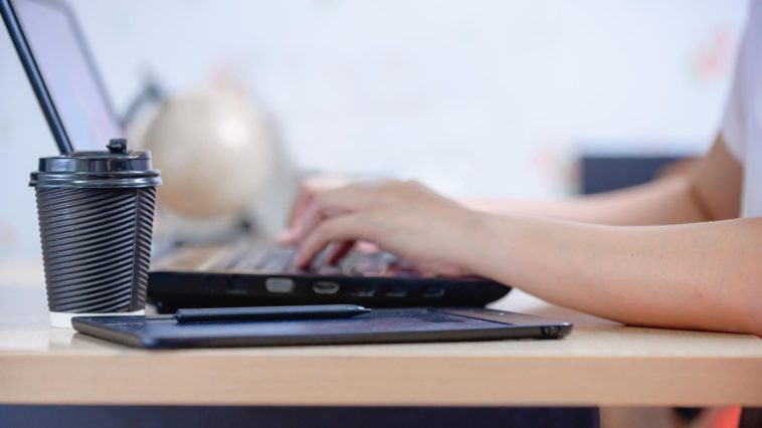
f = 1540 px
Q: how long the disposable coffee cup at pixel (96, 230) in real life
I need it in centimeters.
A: 10.2 centimeters.
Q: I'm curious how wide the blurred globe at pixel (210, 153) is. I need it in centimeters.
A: 15.8 centimeters.
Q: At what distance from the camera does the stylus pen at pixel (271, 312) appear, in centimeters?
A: 86.9 centimeters.
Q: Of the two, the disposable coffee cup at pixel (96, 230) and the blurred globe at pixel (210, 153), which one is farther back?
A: The blurred globe.
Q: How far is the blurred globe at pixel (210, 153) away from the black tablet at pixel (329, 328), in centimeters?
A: 101.7 centimeters.
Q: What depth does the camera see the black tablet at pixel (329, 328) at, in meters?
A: 0.848 meters.
